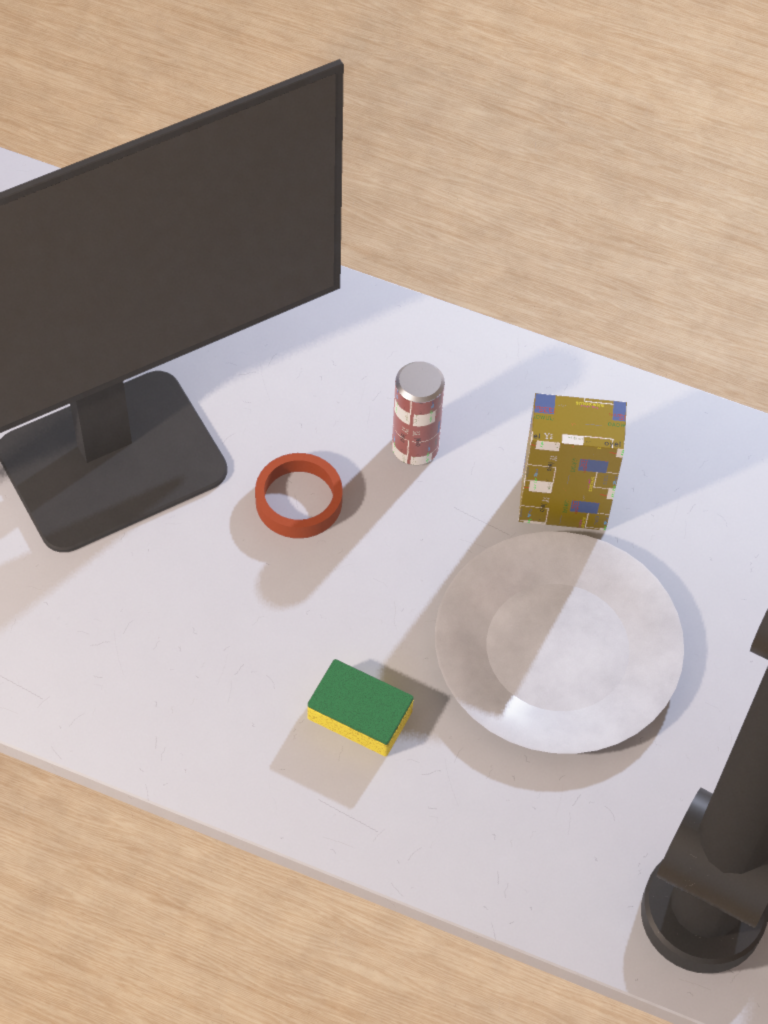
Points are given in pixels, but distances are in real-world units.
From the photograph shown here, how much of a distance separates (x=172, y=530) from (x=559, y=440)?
44.0 centimetres

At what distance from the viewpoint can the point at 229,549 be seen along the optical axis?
7.521 ft

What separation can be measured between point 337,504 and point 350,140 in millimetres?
1587

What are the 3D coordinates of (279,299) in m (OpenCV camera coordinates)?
(-0.111, -0.227, 2.251)

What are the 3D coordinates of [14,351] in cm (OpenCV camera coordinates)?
(-36.5, -15.9, 208.7)

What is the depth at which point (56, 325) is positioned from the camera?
2.089 meters

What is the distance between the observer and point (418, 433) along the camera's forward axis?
7.524ft

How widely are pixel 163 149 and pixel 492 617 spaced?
2.053ft

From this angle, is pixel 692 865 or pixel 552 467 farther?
pixel 552 467

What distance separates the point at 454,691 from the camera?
2189 mm

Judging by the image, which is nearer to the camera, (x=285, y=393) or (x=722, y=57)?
(x=285, y=393)

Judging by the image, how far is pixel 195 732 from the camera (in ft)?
7.151

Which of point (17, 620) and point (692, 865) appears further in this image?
point (17, 620)

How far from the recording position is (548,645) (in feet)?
7.343

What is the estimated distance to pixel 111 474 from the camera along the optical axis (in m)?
2.326

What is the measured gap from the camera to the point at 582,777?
2165 mm

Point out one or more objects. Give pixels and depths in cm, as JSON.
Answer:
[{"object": "can", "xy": [417, 412], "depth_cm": 225.8}, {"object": "monitor", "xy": [155, 295], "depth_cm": 213.2}]

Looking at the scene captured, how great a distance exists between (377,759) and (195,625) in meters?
0.247
